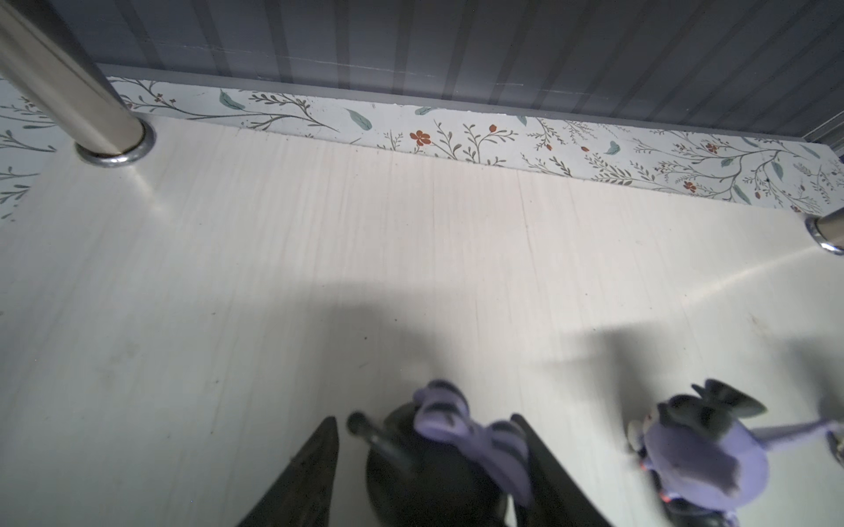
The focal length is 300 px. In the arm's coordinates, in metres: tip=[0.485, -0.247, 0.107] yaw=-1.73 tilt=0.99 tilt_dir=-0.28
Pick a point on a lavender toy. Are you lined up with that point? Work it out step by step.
Lavender toy: at (456, 429)
Going straight down, the gripper lands at: (420, 434)
Offset right in the image ~ 0.002 m
Offset up in the image ~ 0.000 m
Image right, in the arm's axes = (cos(yaw), sin(yaw)) = (cos(-1.73), sin(-1.73)) = (-0.159, -0.987)
Image up, in the arm's axes = (-sin(yaw), cos(yaw)) = (0.987, -0.159)
Move = offset right * image right + offset up * image up = 0.002 * (-0.159, -0.987) + 0.000 * (0.987, -0.159) = (0.000, -0.002) m
Goal = tip + move = (0.485, -0.247) + (0.000, -0.002) = (0.485, -0.249) m
Length of the move = sqrt(0.000**2 + (-0.002)**2) = 0.002 m
Lined up (within 0.02 m)? 0.002 < 0.02, so yes
